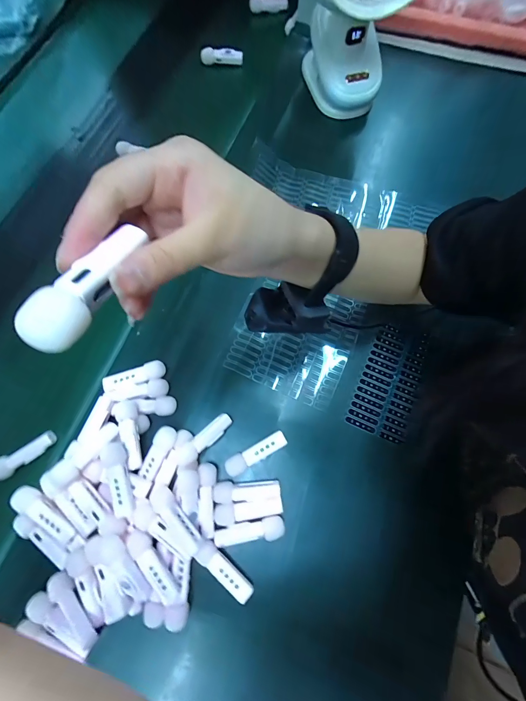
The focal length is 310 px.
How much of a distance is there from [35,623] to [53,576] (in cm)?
3.2

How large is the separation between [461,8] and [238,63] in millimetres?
348

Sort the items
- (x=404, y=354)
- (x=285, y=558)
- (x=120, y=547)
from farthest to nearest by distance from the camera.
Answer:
(x=404, y=354) → (x=285, y=558) → (x=120, y=547)

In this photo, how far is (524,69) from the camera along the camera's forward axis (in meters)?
0.469

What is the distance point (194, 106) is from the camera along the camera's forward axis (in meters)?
0.539

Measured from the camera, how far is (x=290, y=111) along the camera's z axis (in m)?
0.476

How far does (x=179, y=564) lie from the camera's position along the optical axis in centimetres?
27.8

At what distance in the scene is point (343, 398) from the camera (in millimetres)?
335

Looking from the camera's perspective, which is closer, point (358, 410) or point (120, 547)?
point (120, 547)

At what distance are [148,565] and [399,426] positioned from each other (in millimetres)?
269

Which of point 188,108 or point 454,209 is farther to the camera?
point 188,108

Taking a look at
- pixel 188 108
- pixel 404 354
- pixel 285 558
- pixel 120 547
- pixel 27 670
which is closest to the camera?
pixel 27 670

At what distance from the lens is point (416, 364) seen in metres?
0.346

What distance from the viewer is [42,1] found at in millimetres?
573

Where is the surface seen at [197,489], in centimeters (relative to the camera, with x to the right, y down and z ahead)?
(-6.1, 12.8, 28.7)

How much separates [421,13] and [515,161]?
13.03 inches

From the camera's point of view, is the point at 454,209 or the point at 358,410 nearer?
the point at 454,209

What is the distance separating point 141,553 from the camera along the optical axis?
0.871 feet

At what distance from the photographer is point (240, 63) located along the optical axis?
494 mm

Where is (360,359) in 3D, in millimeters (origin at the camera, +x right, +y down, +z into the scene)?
(109, 10, 348)

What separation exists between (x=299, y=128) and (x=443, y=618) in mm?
618

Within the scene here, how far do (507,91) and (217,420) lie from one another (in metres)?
0.683

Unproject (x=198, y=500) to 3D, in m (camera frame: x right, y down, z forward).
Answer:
(-0.060, 0.139, 0.287)
